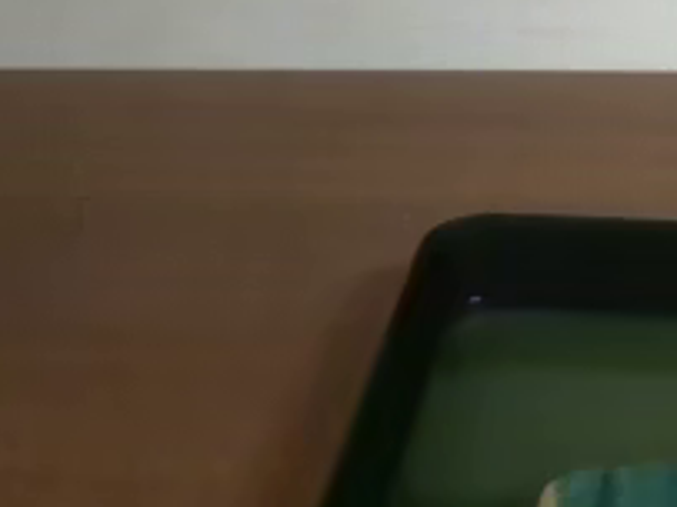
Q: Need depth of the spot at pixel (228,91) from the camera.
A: 25.0 in
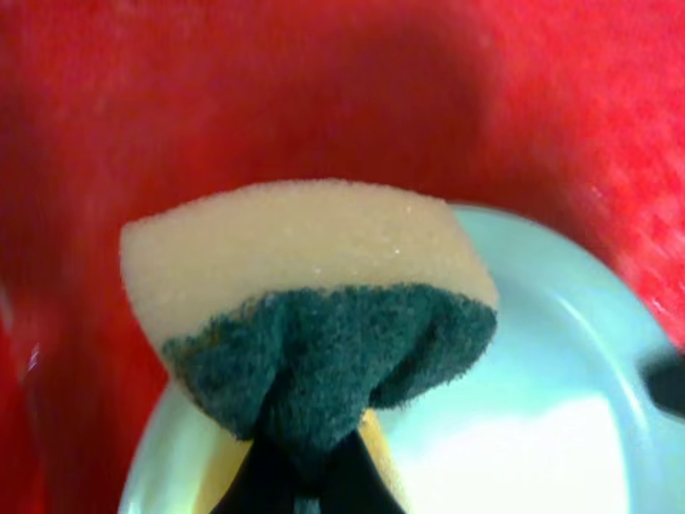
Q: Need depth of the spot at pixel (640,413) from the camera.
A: 6.6 in
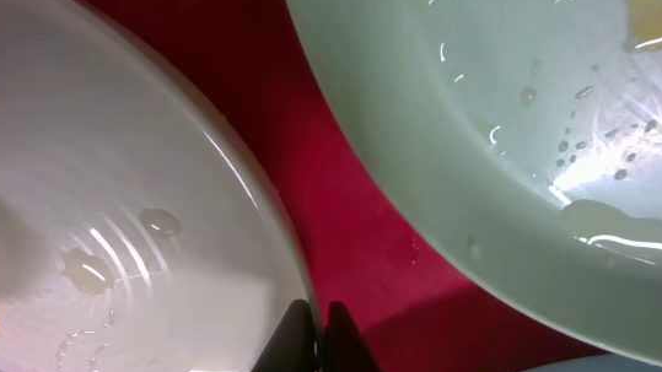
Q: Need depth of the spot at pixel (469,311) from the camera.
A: 4.2 in
